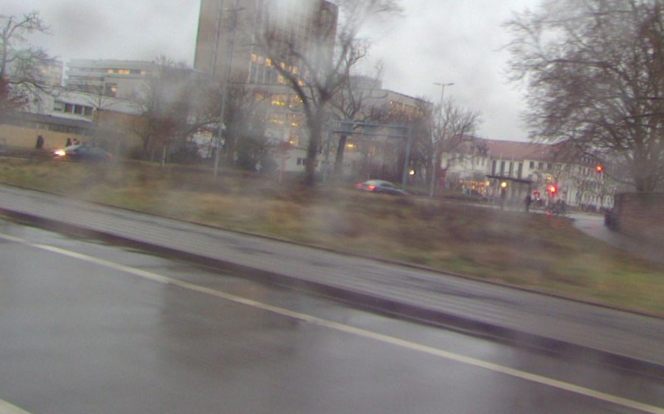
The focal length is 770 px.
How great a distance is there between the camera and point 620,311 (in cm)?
1086

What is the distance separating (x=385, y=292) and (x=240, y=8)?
29.2 m

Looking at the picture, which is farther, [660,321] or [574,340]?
[660,321]

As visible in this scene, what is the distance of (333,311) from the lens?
31.8 feet

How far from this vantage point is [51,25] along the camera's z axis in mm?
27766

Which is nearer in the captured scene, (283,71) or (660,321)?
(660,321)

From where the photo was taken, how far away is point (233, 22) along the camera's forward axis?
37.5 metres

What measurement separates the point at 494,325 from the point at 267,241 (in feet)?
23.0

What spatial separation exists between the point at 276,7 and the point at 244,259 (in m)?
27.3

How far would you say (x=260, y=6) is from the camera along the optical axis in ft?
124

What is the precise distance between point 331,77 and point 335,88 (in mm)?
1568

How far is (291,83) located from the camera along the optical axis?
37899 millimetres

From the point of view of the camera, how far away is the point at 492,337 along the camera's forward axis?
9157 mm

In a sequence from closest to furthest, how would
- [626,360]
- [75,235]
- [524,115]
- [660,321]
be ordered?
[626,360] < [660,321] < [75,235] < [524,115]

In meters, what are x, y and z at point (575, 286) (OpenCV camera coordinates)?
(4.23, 1.34, 12.93)

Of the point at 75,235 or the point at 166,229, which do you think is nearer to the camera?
the point at 75,235

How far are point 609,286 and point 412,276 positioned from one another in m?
3.51

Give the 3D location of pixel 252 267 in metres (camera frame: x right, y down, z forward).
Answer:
(-1.17, 0.89, 12.15)

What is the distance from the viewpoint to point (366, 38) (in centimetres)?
3852

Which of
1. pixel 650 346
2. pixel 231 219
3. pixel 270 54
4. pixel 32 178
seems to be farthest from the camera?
pixel 270 54

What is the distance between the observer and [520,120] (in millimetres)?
51484

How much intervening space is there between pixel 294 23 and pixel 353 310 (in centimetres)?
2903

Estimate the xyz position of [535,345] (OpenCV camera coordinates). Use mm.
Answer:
(2396, 1580, 8826)
